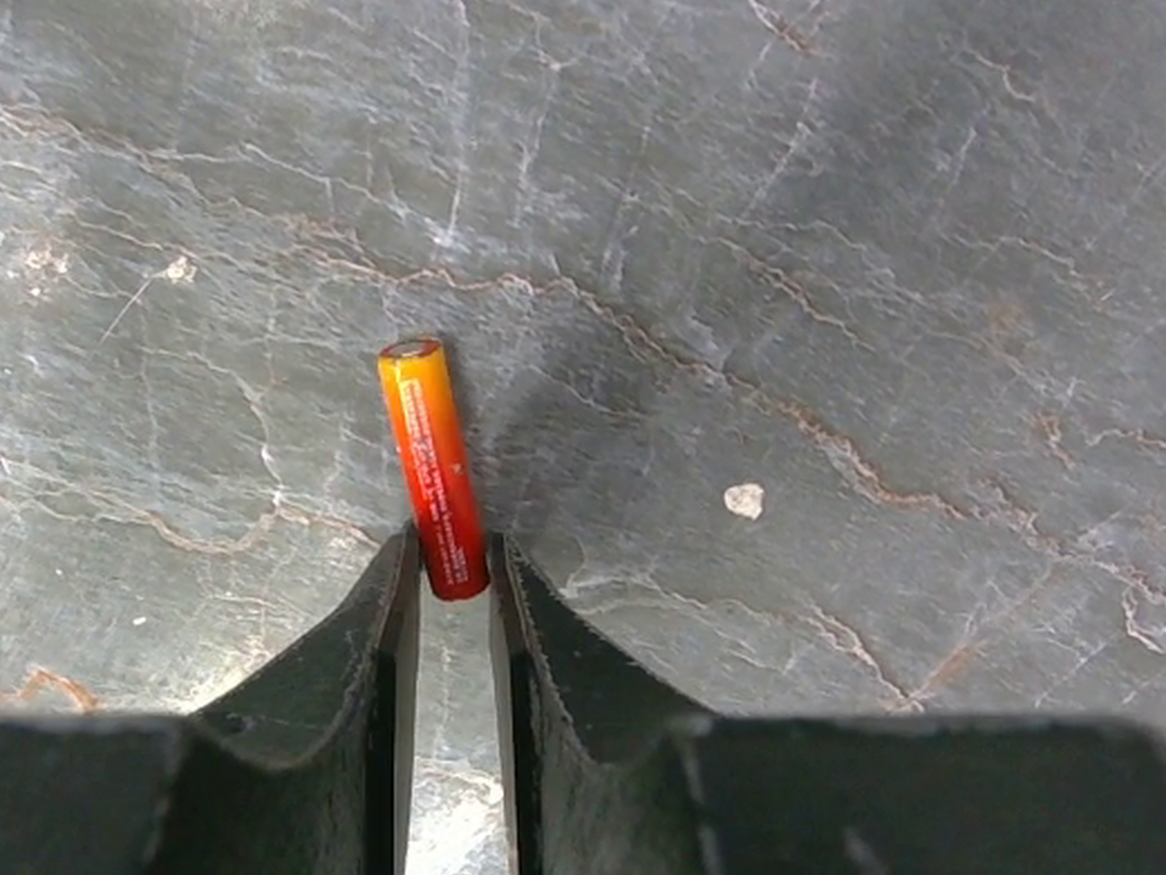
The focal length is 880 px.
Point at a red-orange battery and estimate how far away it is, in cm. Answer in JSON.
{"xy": [433, 471], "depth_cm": 13.8}
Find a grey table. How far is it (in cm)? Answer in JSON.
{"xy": [914, 224], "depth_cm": 12.7}
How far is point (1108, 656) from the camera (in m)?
0.16
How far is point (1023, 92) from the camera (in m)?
0.12
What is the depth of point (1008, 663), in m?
0.16
